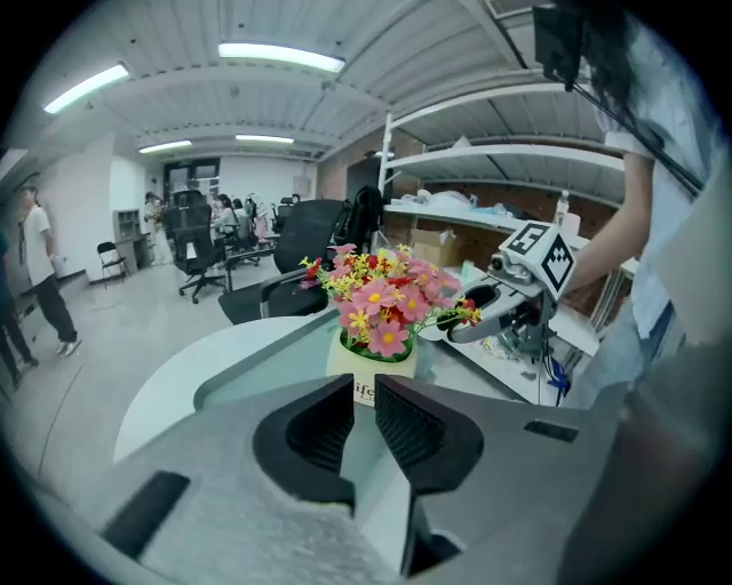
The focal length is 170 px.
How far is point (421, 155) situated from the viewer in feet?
3.676

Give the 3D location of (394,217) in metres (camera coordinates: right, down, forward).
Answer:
(0.382, -1.001, 2.221)

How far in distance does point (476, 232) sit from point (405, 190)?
3.509 feet

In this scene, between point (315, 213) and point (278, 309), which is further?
point (315, 213)

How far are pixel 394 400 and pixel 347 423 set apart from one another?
1.39 inches

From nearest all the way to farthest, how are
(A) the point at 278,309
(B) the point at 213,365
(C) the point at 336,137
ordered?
(B) the point at 213,365, (A) the point at 278,309, (C) the point at 336,137

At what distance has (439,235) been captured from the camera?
1.074 meters

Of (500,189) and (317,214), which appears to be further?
(500,189)

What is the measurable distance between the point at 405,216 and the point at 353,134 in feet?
8.595

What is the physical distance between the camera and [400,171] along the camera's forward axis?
1556 millimetres

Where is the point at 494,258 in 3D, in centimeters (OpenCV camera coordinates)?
(18.3, -4.6, 21.1)

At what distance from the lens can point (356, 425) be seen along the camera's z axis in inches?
7.07

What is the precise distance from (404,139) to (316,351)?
272.8 centimetres

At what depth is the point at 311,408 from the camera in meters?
0.066

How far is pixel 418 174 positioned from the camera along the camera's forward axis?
154.7 centimetres

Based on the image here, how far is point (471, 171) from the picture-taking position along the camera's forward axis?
1130mm

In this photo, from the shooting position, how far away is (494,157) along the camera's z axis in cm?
76.0

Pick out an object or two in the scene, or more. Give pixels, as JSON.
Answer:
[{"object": "flowers", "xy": [383, 301]}]
